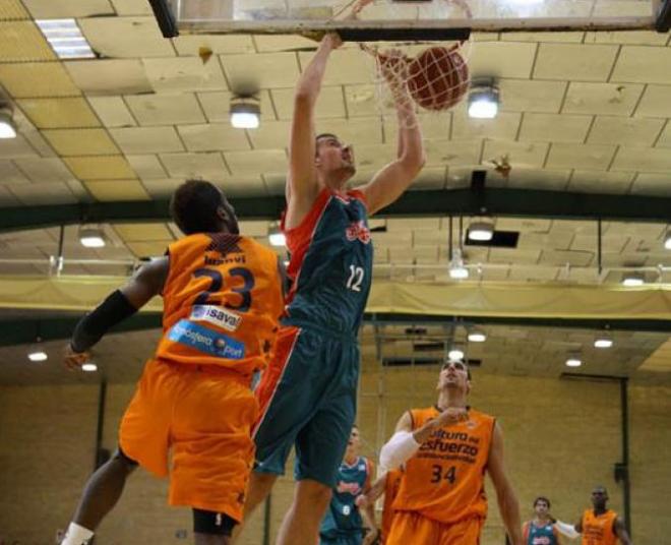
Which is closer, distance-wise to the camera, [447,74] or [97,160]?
[447,74]

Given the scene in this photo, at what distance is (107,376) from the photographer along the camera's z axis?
84.0 ft

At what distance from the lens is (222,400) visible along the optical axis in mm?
3619

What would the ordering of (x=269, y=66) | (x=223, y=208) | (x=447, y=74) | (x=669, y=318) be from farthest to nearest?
(x=669, y=318) → (x=269, y=66) → (x=447, y=74) → (x=223, y=208)

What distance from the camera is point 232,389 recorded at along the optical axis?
12.0 feet

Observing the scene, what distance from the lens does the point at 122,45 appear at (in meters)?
11.0

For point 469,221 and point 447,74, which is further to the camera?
point 469,221

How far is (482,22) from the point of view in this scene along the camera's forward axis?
4883 mm

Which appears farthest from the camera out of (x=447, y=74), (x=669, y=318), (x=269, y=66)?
(x=669, y=318)

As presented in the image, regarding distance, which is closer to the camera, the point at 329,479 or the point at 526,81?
the point at 329,479

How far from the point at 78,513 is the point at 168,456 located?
0.36m

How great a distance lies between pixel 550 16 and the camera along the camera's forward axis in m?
5.24

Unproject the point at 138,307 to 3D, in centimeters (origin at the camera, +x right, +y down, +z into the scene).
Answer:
(-72, 13, 381)

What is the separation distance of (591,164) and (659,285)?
6.18ft

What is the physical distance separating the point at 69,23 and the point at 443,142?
514 cm

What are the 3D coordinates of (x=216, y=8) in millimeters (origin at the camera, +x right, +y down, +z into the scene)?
(-583, -1288, 5070)

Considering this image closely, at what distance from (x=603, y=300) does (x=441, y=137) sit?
3163 millimetres

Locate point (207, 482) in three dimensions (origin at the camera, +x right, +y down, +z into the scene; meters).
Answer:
(-0.43, 0.71, 3.50)

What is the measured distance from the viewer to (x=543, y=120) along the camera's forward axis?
41.4 feet

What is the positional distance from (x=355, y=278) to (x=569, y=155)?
989 cm

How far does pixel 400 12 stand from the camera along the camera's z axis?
199 inches

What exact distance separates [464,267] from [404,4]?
10.2m

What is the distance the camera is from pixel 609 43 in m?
10.7
